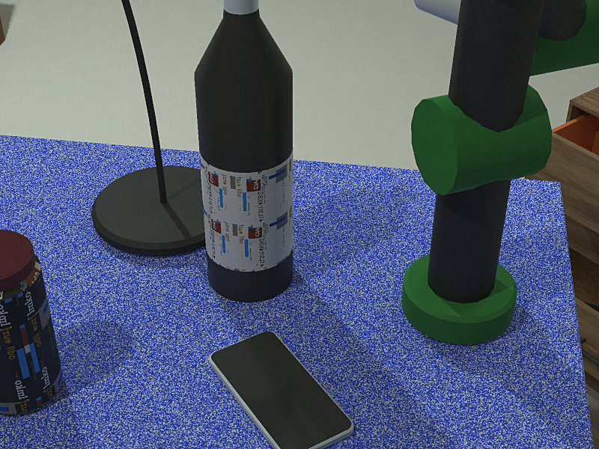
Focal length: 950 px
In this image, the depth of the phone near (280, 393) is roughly 838 millimetres.
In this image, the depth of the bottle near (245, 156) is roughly 847 millimetres.
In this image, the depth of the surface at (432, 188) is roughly 831 millimetres.
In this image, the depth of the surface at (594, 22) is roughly 857 millimetres.
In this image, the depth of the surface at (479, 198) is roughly 825 millimetres.
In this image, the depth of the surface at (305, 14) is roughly 3788 millimetres.
